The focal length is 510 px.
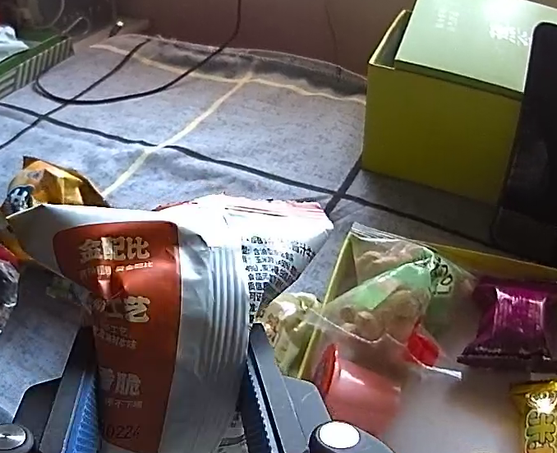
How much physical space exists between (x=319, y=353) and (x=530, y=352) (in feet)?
0.397

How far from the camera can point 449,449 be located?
23.6 cm

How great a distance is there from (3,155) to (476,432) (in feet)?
1.529

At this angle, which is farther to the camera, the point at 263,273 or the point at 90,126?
the point at 90,126

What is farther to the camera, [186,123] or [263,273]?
[186,123]

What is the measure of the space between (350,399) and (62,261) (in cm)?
16.2

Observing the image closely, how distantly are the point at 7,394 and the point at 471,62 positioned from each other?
0.384 metres

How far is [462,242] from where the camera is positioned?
356 millimetres

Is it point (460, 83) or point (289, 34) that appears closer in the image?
point (460, 83)

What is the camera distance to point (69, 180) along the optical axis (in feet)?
1.115

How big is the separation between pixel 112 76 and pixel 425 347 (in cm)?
49.1

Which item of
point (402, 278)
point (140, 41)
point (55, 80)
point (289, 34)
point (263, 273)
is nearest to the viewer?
point (263, 273)

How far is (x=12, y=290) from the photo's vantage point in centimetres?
21.4

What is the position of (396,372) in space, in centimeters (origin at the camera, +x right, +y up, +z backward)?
(6.1, -7.2, -24.1)

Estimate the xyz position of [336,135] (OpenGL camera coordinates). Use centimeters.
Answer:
(5.4, 8.2, -45.7)

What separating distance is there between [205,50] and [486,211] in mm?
384

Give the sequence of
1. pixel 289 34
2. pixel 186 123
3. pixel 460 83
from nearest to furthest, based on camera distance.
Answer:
pixel 460 83
pixel 186 123
pixel 289 34

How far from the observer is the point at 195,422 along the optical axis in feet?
0.346

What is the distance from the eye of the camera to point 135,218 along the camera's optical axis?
109 millimetres

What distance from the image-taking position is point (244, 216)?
0.133 meters

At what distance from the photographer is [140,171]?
0.420 meters

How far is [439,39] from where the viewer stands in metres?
0.365

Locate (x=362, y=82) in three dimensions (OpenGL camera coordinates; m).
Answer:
(0.094, 0.150, -0.521)
